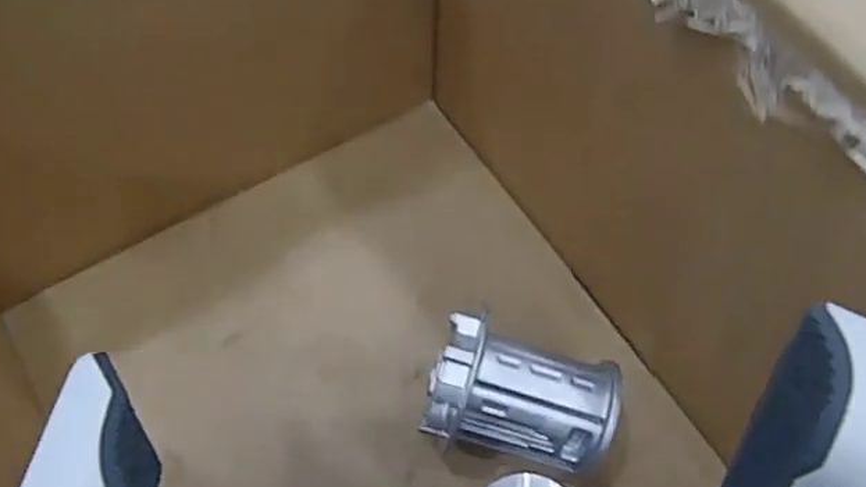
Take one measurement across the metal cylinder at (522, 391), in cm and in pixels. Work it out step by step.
True span ≈ 6.5 cm
Edge pixels: (434, 367), (619, 417)
Span in pixels = √((619 - 434)² + (417 - 367)²) = 192 px
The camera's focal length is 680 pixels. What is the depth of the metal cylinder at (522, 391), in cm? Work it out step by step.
Distance = focal length × true span / span in pixels = 680 × 6.5 / 192 = 23.0 cm
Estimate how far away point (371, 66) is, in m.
0.29
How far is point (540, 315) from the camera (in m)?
0.29
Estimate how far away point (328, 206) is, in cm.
30.4
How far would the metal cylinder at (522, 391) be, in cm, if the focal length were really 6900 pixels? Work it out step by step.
Distance = focal length × true span / span in pixels = 6900 × 6.5 / 192 = 233.6 cm
